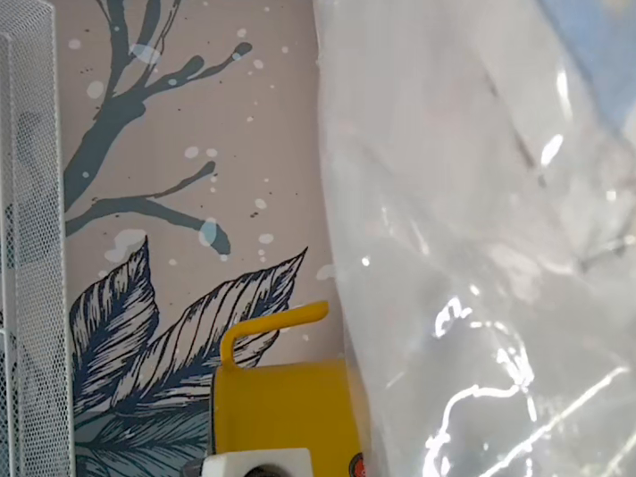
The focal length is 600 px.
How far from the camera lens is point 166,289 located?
70.6cm

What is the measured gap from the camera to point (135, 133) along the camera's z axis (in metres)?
0.75

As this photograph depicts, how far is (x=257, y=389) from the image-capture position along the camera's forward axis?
486 millimetres

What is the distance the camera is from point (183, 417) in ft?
2.19

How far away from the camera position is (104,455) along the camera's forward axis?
2.161 ft

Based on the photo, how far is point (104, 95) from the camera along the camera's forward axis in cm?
76.3

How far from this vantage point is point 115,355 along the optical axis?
68.7 cm

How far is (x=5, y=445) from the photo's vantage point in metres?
0.61

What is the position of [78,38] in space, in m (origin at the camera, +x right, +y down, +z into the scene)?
(-0.244, -0.196, 0.779)

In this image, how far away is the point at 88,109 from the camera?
0.76m

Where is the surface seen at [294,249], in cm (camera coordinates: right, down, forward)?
(-1.9, 1.5, 71.9)

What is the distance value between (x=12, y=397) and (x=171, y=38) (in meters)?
0.40

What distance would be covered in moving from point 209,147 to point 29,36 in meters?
0.18

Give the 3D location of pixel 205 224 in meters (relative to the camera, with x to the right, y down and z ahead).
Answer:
(-0.113, -0.010, 0.727)
